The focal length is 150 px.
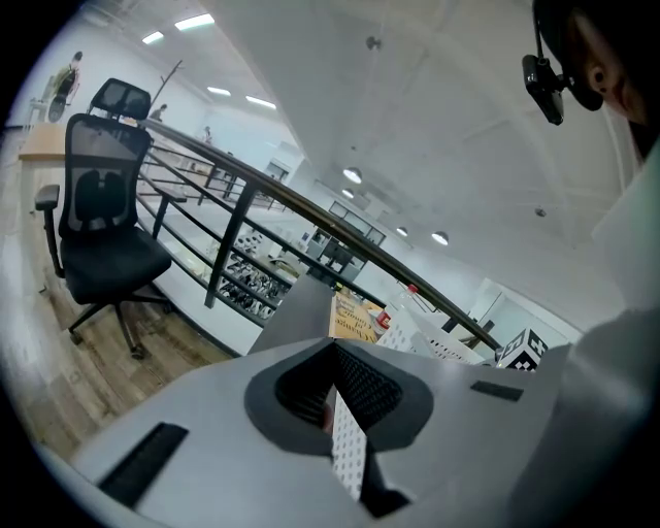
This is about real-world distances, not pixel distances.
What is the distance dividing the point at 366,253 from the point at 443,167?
3866 mm

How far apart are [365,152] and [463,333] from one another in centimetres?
532.6

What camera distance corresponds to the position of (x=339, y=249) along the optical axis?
8344mm

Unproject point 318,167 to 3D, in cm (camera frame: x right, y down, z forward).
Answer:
(-50.4, -349.9, 524.9)

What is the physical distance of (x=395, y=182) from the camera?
457.6 cm

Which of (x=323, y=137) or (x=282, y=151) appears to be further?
(x=282, y=151)

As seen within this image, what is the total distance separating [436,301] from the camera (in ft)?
2.50

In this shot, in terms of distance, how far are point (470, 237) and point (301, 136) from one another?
5.60m

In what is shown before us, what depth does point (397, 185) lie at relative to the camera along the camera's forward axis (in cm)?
465.3

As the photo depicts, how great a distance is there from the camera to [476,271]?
12.324 ft

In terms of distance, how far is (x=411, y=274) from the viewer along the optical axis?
0.73 meters

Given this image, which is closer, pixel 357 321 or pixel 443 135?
pixel 357 321

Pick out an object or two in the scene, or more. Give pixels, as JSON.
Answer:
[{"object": "black office chair", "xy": [104, 228]}]

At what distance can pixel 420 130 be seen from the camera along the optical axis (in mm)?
2349

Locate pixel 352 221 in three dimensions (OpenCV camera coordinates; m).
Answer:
(0.966, -1.934, 7.212)

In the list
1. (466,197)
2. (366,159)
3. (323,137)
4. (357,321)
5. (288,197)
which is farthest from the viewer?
(366,159)

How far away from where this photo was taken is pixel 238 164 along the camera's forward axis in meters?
0.61

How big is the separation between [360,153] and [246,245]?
442.6 cm
